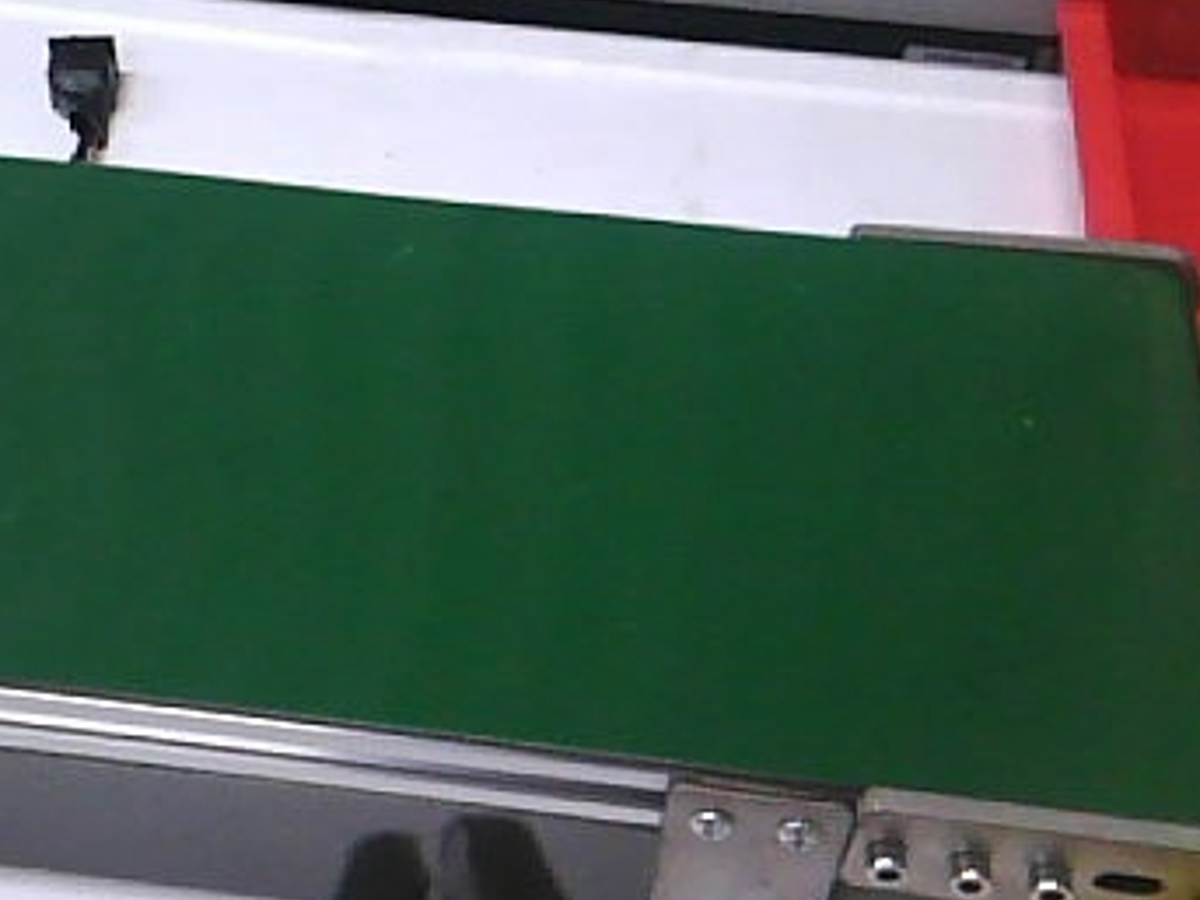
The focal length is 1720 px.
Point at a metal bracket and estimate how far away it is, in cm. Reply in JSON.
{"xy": [746, 856], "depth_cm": 32.2}
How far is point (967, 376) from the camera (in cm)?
37.4
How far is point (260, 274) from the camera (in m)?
0.394
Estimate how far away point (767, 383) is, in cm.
37.3
